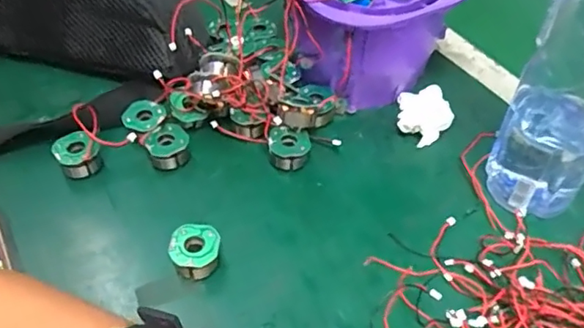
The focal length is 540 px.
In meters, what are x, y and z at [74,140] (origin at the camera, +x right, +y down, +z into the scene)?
(-0.159, -0.017, 0.396)

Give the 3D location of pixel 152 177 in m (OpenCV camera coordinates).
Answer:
(-0.103, 0.010, 0.402)

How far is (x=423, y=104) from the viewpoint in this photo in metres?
0.436

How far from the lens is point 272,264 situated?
36.0 cm

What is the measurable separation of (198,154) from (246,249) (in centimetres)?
9.5

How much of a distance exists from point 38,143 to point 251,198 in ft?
0.544

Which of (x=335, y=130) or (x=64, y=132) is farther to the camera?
(x=335, y=130)

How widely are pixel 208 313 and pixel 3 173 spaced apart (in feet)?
0.653

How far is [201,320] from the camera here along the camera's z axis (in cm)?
33.4

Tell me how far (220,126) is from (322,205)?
0.104 metres

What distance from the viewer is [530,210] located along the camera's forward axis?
380 mm

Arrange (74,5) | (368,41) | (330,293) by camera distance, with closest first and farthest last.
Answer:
(330,293) → (368,41) → (74,5)

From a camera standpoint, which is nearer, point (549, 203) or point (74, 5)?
point (549, 203)

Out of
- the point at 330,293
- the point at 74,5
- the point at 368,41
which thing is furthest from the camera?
the point at 74,5

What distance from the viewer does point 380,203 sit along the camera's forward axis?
397 mm

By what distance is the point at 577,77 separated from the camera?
1.160 feet

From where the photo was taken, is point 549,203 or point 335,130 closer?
point 549,203

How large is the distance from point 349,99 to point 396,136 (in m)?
0.048

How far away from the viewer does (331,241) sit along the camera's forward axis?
0.375 m

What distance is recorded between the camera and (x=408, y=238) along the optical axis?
14.85 inches

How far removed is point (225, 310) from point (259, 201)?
8.7 cm

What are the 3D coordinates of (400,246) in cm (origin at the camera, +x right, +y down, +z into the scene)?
(7.4, 5.6, 37.3)

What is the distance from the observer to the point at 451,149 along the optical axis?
1.408 ft
